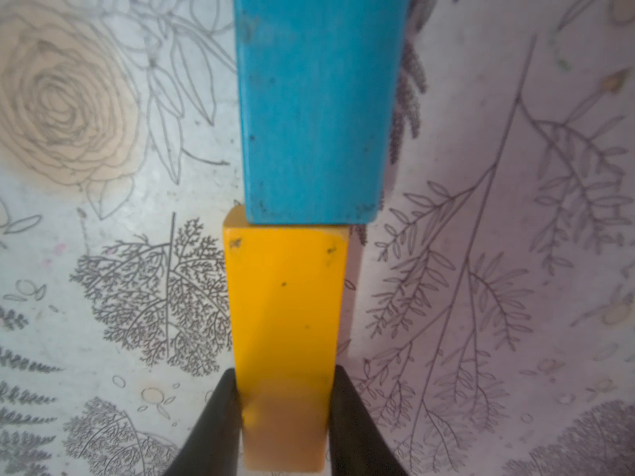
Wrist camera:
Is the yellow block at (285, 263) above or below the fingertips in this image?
above

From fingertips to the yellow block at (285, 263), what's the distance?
~5 centimetres

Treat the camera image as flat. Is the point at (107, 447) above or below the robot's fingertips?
below

